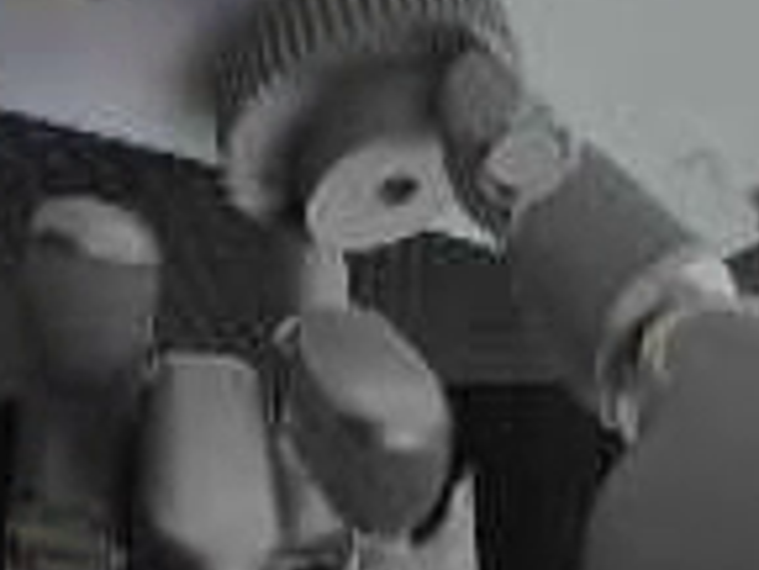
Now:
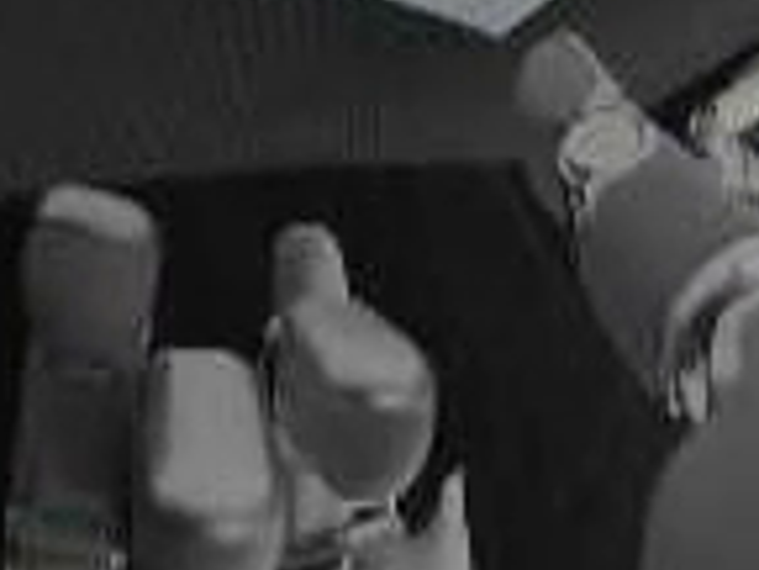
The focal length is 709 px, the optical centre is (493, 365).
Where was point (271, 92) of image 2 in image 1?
[448, 334]
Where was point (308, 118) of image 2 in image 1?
[471, 353]
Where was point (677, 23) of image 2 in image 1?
out of view
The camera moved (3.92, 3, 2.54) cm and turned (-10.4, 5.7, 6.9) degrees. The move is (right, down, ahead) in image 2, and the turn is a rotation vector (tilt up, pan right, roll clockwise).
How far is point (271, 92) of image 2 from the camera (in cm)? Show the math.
Same point in image 1: (448, 334)
Lens distortion: too large to triangulate
Depth: about 29.4 cm
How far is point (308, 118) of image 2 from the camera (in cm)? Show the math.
Same point in image 1: (471, 353)
Lens distortion: too large to triangulate
Depth: about 33.8 cm
